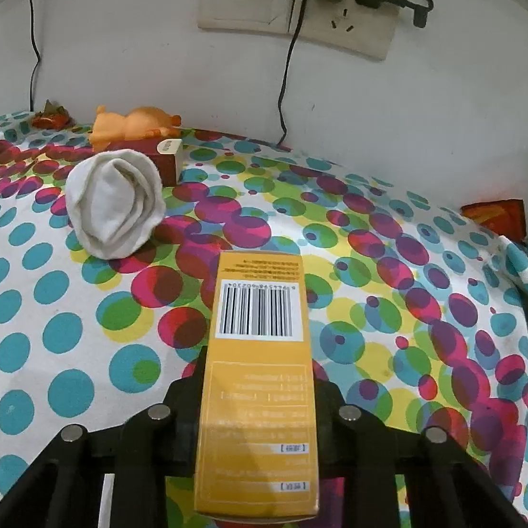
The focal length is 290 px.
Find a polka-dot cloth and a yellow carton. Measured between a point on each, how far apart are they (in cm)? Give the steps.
Polka-dot cloth: at (36, 336), depth ≈ 12.2 cm
Yellow carton: at (256, 448), depth ≈ 6.2 cm
Difference in the image plane ≈ 11.6 cm
Depth difference = 12.2 − 6.2 = 6.0 cm
Total distance = √(difference in the image plane² + depth difference²) = √(11.6² + 6.0²) = 13.1 cm
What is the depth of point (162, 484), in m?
0.06
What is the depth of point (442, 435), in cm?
6.2
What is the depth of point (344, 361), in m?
0.14
